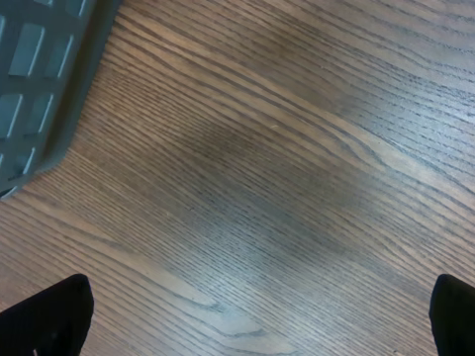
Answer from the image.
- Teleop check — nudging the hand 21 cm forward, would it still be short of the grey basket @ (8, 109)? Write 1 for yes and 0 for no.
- 0
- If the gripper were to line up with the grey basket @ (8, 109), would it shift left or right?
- That's left.
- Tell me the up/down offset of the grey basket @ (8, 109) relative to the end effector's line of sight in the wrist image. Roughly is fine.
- 3 cm up relative to the gripper axis.
